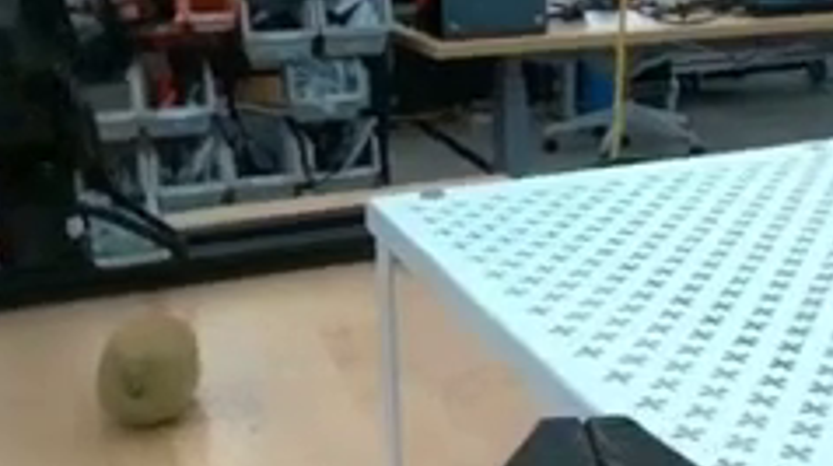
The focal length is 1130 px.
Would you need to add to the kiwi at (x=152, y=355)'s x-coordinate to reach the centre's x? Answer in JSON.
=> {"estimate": "yes"}
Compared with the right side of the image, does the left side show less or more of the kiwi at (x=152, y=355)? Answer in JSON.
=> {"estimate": "more"}
